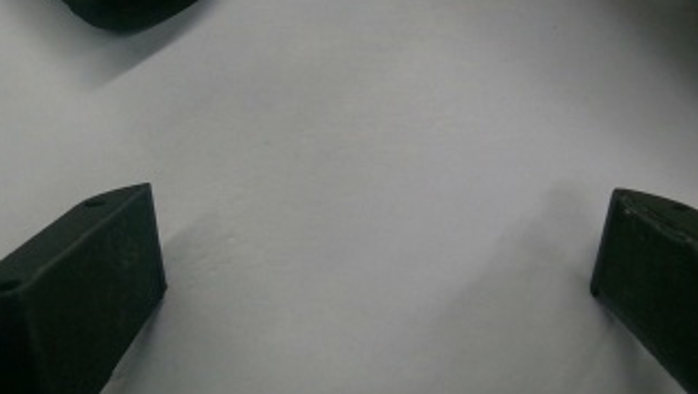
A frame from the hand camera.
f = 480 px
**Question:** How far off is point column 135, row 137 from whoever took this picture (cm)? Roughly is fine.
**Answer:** Its depth is about 11 centimetres.

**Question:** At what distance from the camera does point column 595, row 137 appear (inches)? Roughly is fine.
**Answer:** Somewhere near 5 inches.

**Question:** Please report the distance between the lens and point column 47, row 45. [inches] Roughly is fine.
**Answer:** 5 inches from the camera.

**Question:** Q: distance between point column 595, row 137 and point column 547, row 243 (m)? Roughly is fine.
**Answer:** I get 0.03 metres.

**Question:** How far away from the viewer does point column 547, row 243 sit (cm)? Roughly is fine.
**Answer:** Depth: 10 centimetres.

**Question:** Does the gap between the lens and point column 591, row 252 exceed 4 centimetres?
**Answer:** Yes.

